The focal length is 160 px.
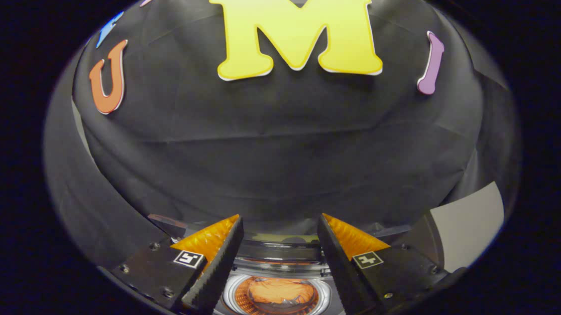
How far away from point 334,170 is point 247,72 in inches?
16.28

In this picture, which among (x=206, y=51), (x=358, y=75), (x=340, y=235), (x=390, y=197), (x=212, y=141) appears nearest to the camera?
(x=340, y=235)

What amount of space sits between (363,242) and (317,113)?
33.6 centimetres

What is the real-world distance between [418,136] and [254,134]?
54.2 centimetres

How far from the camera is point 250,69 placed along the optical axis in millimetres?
285

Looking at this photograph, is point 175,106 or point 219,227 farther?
point 175,106

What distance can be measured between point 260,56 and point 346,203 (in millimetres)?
694

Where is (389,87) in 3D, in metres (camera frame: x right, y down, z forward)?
(0.277, -0.204, 0.303)

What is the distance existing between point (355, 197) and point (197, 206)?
2.393ft

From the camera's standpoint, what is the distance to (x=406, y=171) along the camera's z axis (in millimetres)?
513

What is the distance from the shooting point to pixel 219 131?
39.5 cm

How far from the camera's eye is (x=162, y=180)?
54.5 cm

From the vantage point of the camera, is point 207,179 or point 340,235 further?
point 207,179

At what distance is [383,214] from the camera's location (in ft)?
2.375

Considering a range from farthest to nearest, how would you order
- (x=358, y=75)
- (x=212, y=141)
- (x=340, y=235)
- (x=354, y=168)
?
(x=354, y=168) → (x=212, y=141) → (x=358, y=75) → (x=340, y=235)

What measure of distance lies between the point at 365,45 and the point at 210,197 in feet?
2.550

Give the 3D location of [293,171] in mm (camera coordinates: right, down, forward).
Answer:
(40, 49, 499)

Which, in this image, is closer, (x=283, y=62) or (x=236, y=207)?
(x=283, y=62)

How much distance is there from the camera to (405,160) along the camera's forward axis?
0.474 m

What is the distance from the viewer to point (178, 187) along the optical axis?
1.888 feet

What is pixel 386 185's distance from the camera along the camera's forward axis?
57.2 cm

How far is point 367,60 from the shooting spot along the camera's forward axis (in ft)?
0.837

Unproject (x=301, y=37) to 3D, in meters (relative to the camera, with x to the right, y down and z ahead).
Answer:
(0.040, -0.274, 0.231)
